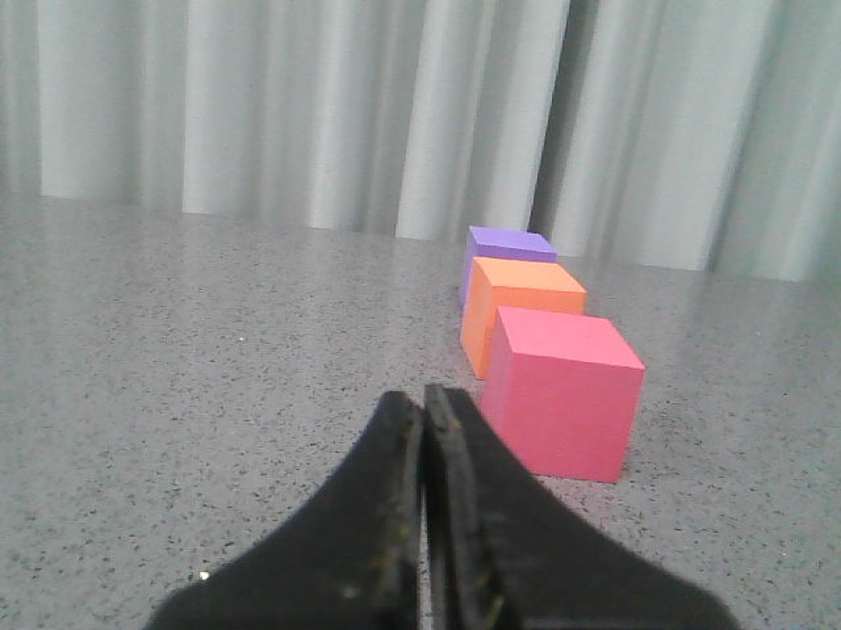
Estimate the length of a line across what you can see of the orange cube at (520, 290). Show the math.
True span ≈ 7.7 cm
Edge pixels: (461, 329), (559, 265)
Apparent span = √((559 − 461)² + (329 − 265)²) = 117 px
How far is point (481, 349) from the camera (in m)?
0.39
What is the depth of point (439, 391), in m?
0.12
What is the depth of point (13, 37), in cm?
63.8
